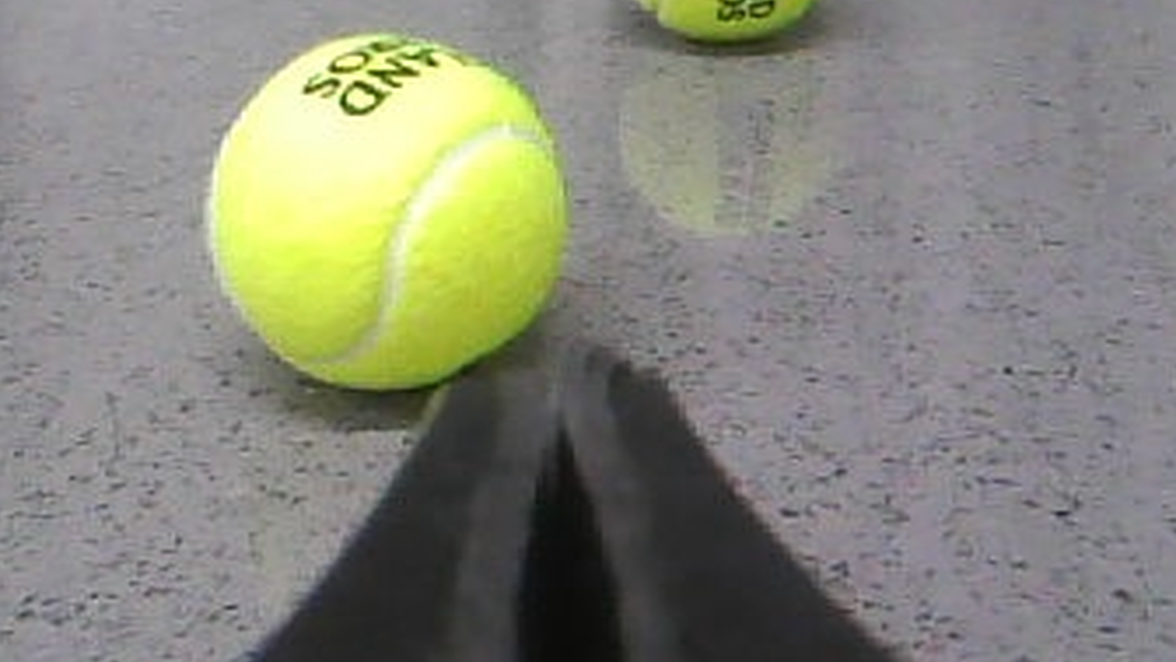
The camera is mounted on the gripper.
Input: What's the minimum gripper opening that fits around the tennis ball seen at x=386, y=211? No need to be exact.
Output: 7 cm
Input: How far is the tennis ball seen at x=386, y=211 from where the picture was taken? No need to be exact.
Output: 30 cm
